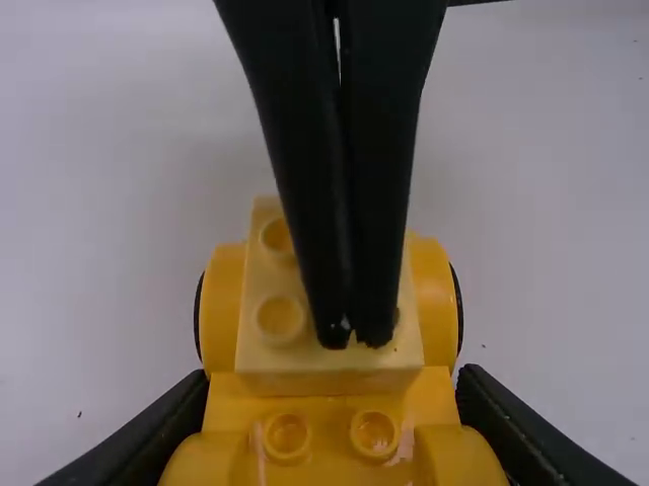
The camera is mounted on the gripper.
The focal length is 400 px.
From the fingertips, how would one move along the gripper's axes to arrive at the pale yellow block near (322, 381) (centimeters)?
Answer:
left: 0.2 centimetres, up: 2.0 centimetres, back: 1.7 centimetres
